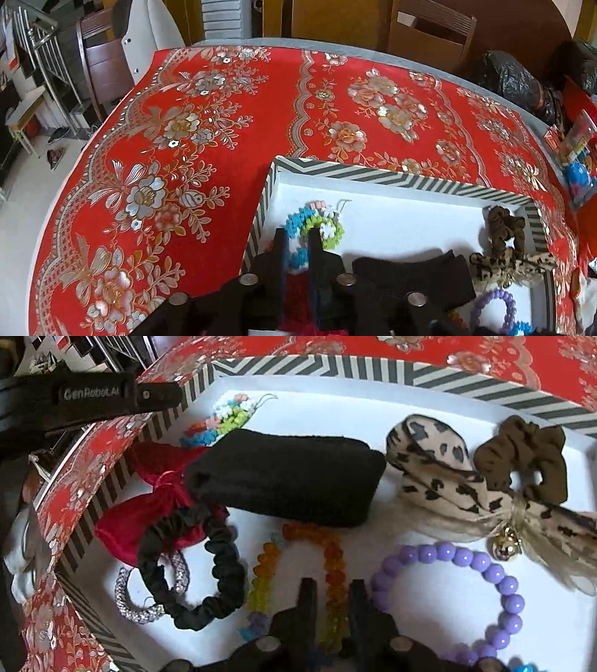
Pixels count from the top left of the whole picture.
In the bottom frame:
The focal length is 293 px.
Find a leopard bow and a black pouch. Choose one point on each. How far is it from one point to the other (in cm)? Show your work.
Leopard bow: pixel (461, 482), depth ≈ 12.0 cm
Black pouch: pixel (294, 477), depth ≈ 14.5 cm
Gap in the image plane ≈ 7.6 cm
Depth gap = 14.5 − 12.0 = 2.5 cm
Distance = √(gap in the image plane² + depth gap²) = √(7.6² + 2.5²) = 8.0 cm
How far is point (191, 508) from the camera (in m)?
0.16
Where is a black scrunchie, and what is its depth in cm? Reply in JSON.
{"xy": [197, 568], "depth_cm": 15.7}
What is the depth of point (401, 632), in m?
0.12
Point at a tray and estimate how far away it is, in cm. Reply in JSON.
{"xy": [436, 377], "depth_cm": 16.3}
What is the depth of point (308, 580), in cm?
11.8
